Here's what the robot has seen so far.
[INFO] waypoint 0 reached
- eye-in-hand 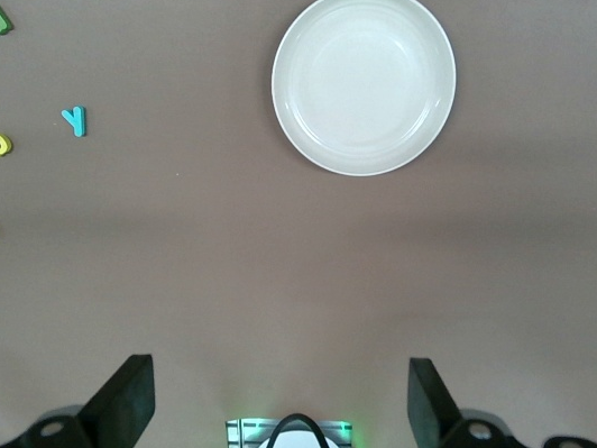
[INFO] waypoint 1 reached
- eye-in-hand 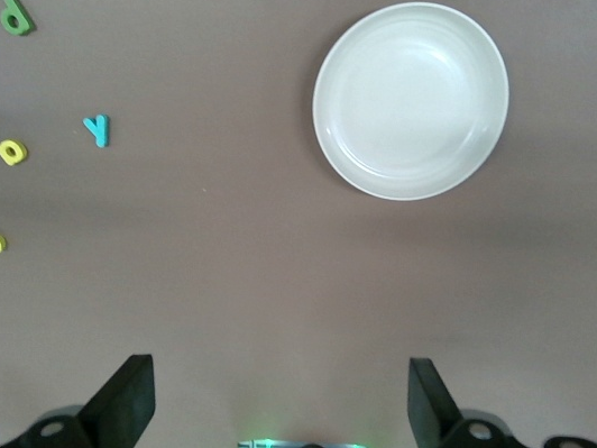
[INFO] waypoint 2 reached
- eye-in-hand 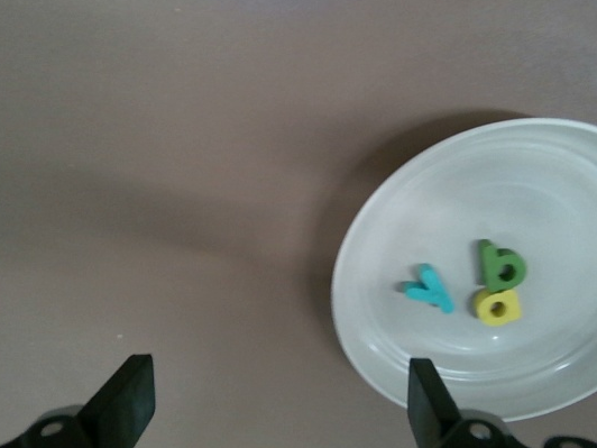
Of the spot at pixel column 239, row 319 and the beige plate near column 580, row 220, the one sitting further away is the spot at pixel column 239, row 319.
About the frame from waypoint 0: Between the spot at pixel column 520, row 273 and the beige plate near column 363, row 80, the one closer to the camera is the beige plate near column 363, row 80.
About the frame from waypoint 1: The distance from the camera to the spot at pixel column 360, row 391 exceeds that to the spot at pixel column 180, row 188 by 12 cm.
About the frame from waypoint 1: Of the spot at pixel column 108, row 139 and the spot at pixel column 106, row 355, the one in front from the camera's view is the spot at pixel column 108, row 139.
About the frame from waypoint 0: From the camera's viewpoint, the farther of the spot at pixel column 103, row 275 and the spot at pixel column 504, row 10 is the spot at pixel column 103, row 275.
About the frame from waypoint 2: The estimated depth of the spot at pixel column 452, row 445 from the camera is 10 cm.
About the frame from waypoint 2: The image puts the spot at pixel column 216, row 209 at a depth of 25 cm.
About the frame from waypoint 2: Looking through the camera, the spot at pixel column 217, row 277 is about 27 cm away.
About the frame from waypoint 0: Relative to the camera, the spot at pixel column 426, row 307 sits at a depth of 59 cm.
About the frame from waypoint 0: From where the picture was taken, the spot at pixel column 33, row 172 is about 54 cm away.
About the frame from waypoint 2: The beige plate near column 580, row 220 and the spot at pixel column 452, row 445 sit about 20 cm from each other.
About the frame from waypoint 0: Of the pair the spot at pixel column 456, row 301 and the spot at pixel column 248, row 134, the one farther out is the spot at pixel column 456, row 301.
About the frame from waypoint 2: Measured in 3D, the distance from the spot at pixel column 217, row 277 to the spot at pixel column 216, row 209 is 5 cm.
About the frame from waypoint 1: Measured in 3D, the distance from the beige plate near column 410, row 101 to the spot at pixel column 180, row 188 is 27 cm.
